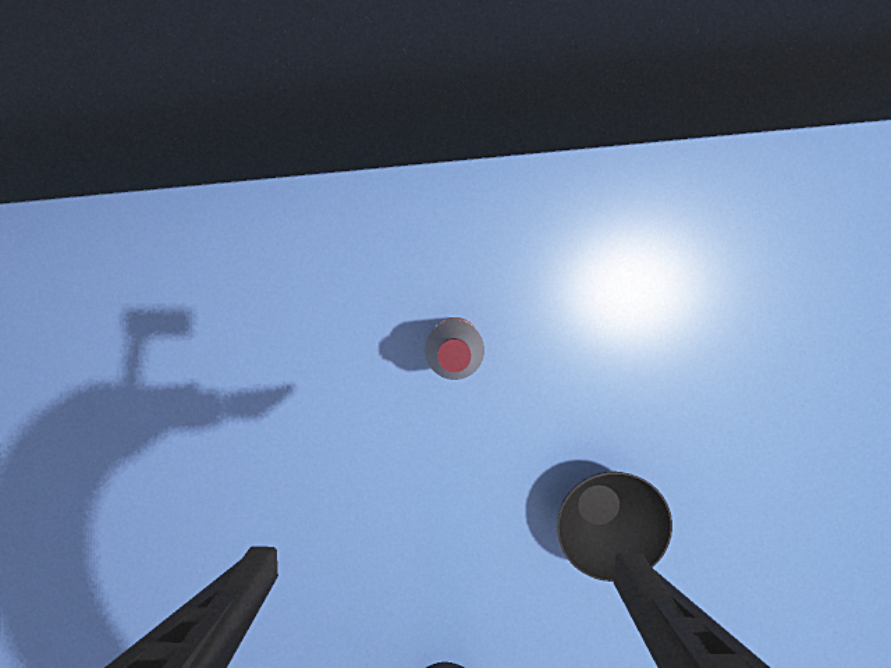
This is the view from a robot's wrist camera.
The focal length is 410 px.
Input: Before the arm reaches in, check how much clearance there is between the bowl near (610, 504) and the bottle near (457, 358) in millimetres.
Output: Approx. 180 mm.
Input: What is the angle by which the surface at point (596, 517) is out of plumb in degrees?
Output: Approx. 88°.
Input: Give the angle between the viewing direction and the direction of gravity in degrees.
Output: Approx. 5°.
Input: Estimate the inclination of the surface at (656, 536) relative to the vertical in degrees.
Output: Approx. 28°.
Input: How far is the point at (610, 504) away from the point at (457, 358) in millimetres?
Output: Approx. 311 mm.
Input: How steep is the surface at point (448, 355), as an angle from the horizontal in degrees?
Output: Approx. 0°.
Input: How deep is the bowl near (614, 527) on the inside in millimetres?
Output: Approx. 52 mm.
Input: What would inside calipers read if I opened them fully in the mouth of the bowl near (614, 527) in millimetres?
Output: Approx. 124 mm.
